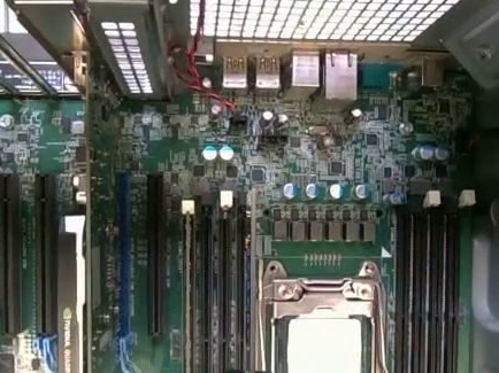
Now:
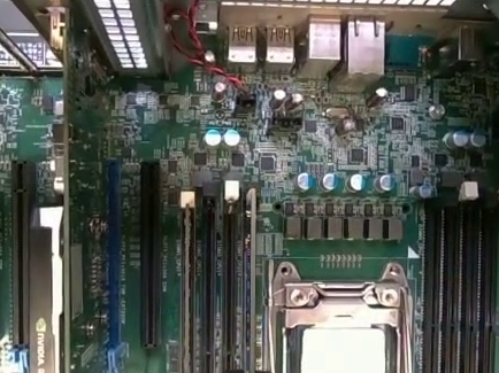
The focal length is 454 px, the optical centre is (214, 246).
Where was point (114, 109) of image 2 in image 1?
[123, 128]
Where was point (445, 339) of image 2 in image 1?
[414, 328]
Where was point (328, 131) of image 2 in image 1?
[310, 146]
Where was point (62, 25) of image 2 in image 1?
[84, 65]
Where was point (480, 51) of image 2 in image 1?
[440, 78]
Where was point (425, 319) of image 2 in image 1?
[397, 311]
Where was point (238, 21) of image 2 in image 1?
[231, 53]
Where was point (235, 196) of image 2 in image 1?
[229, 204]
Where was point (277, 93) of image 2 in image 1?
[266, 114]
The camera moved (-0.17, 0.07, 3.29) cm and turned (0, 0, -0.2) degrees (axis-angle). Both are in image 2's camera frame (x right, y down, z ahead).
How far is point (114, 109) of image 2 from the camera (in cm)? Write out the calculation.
In image 1: (123, 128)
Lens distortion: small
Without the rotation = (123, 128) rotated by (0, 0, 0.2) degrees = (123, 128)
Parallax in y = 128 − 109 = 19 px
Pixels from centre = 128 − 246 = -118 px
Depth = (focal length × move down − pixels from centre × move ahead) / parallax = (454 × 0.07 − (-118) × 3.29) / 19 = (31.78 − (-388.22)) / 19 = 420 / 19 = 22.1 cm
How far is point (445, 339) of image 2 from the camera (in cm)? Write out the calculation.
In image 1: (414, 328)
Lens distortion: small
Without the rotation = (414, 328) rotated by (0, 0, 0.2) degrees = (414, 329)
Parallax in x = 414 − 445 = -31 px
Pixels from centre = 414 − 214 = 200 px
Depth = (focal length × move right − pixels from centre × move ahead) / parallax = (454 × (-0.17) − 200 × 3.29) / (-31) = (-77.18 − 658) / (-31) = -735.18 / (-31) = 23.7 cm
